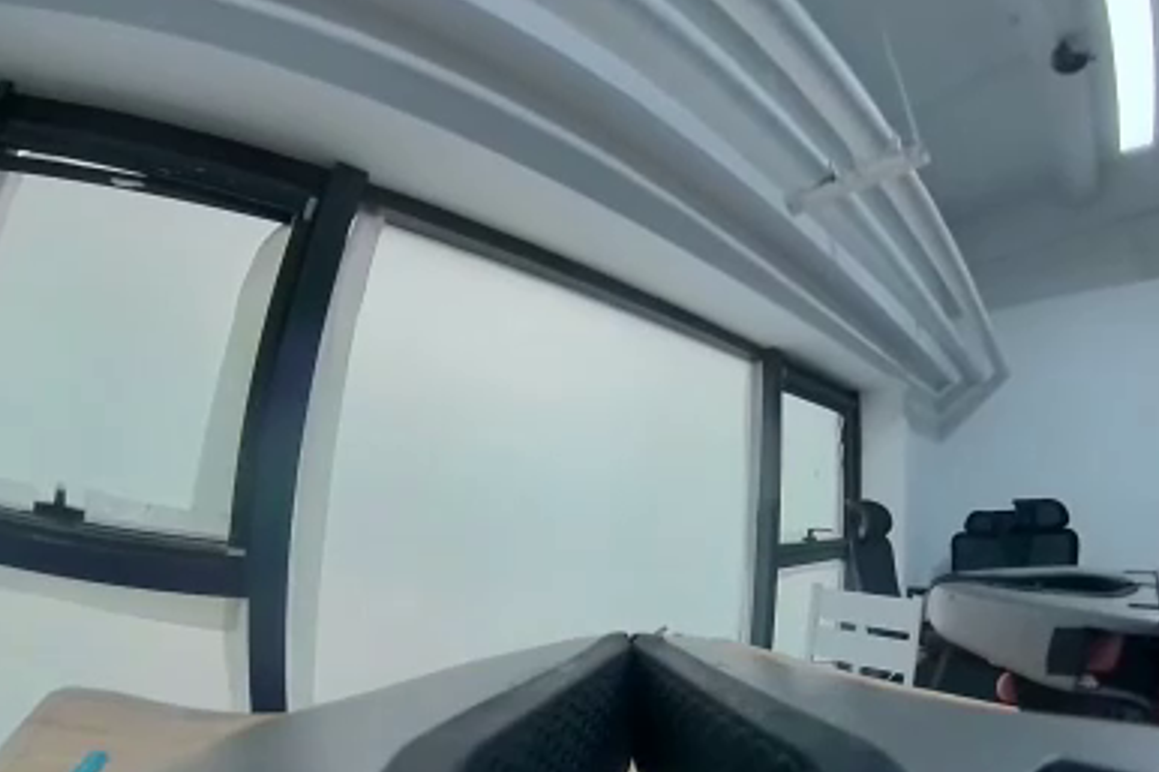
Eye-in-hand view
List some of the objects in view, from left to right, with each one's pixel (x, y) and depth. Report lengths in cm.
1. white chair: [845, 629]; 129.3 cm
2. black office chair: [872, 569]; 151.8 cm

